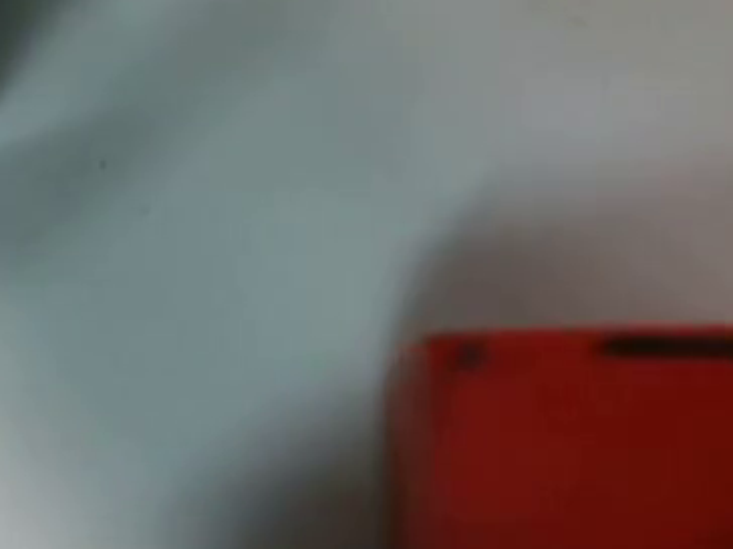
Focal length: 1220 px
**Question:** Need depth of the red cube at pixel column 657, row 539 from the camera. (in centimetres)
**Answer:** 8.8 centimetres

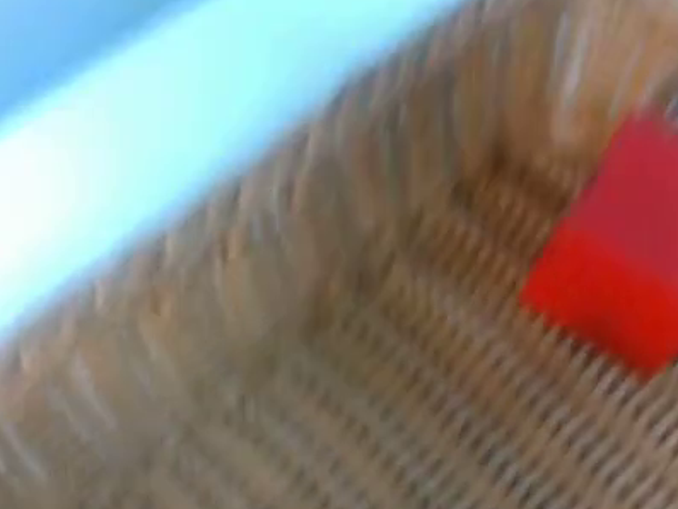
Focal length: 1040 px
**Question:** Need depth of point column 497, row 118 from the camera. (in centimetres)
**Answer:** 35.4 centimetres

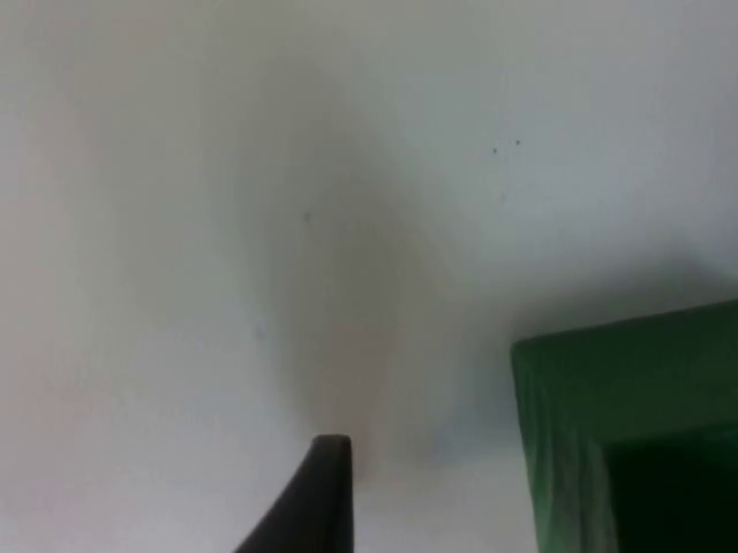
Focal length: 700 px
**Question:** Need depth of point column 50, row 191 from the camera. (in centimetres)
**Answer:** 12.6 centimetres

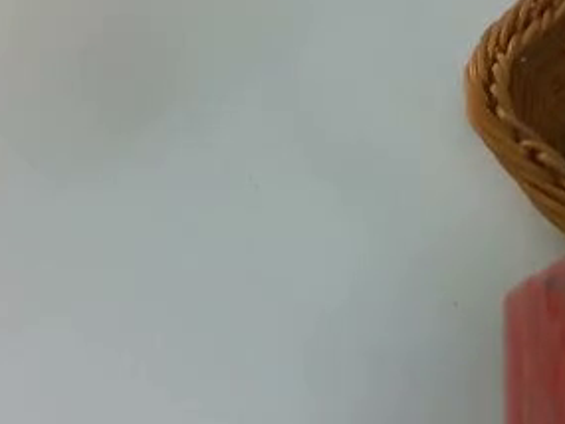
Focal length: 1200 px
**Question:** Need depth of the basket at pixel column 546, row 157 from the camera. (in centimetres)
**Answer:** 37.0 centimetres

